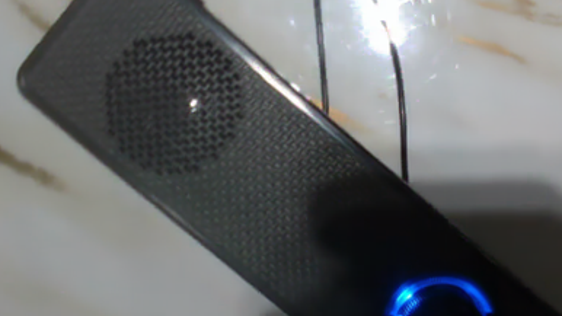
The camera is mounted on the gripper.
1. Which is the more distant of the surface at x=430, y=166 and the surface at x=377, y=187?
the surface at x=430, y=166
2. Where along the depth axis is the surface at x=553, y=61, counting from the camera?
approx. 26 centimetres
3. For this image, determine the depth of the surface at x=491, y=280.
approx. 20 centimetres
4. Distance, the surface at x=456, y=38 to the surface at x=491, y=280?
approx. 10 centimetres
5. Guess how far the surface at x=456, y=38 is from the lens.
approx. 26 centimetres
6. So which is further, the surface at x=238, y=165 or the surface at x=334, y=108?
the surface at x=334, y=108
